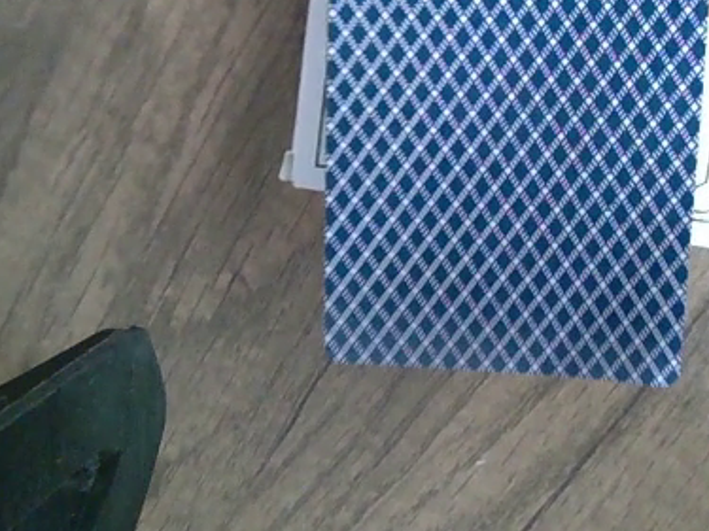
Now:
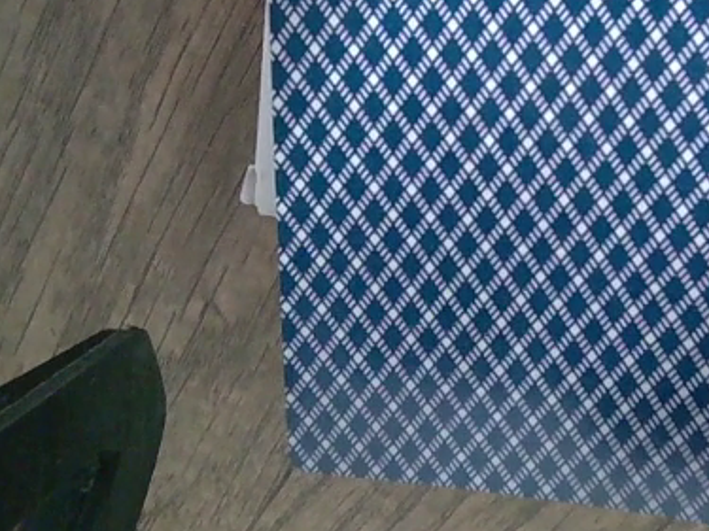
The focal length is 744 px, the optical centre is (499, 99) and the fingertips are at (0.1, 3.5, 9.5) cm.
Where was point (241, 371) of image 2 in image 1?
[259, 331]
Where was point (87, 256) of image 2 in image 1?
[137, 238]
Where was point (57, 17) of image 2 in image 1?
[127, 47]
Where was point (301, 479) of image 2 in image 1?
[306, 422]
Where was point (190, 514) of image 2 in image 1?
[209, 460]
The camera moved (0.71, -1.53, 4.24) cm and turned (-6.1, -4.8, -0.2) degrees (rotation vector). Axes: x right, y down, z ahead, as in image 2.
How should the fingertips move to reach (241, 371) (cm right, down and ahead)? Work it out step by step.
Match in image 1: (259, 331)
Lens distortion: small
With the camera's turn undone = (259, 331) rotated by (6.1, 4.8, 0.2) degrees = (331, 242)
Parallax in y = 242 − 371 = -129 px
Pixels from centre = 242 − 99 = 143 px
Depth = (focal length × move down − pixels from centre × move ahead) ÷ parallax = (744 × (-1.53) − 143 × 4.24) ÷ (-129) = (-1138.32 − 606.32) ÷ (-129) = -1744.64 ÷ (-129) = 13.5 cm
Right of the camera = (x − centre x) × depth ÷ focal length = (241 − 499) × 13.5 ÷ 744 = -4.7 cm
Down from the camera = (y − centre y) × depth ÷ focal length = (371 − 99) × 13.5 ÷ 744 = 4.9 cm
From the fingertips = (right, down, depth) − fingertips = (-4.7, 4.9, 13.5) − (0.1, 3.5, 9.5) = (-4.8, 1.4, 4.0) cm
Between the fingers? no
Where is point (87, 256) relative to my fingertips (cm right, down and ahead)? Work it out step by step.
Match in image 1: (137, 238)
Lens distortion: small
With the camera's turn undone = (137, 238) rotated by (6.1, 4.8, 0.2) degrees = (215, 153)
Parallax in x = 215 − 87 = 128 px
Pixels from centre = 215 − 499 = -284 px
Depth = (focal length × move right − pixels from centre × move ahead) ÷ parallax = (744 × 0.71 − (-284) × 4.24) ÷ 128 = (528.24 − (-1204.16)) ÷ 128 = 1732.4 ÷ 128 = 13.5 cm
Right of the camera = (x − centre x) × depth ÷ focal length = (87 − 499) × 13.5 ÷ 744 = -7.5 cm
Down from the camera = (y − centre y) × depth ÷ focal length = (256 − 99) × 13.5 ÷ 744 = 2.8 cm
From the fingertips = (right, down, depth) − fingertips = (-7.5, 2.8, 13.5) − (0.1, 3.5, 9.5) = (-7.6, -0.7, 4.0) cm
Between the fingers? no
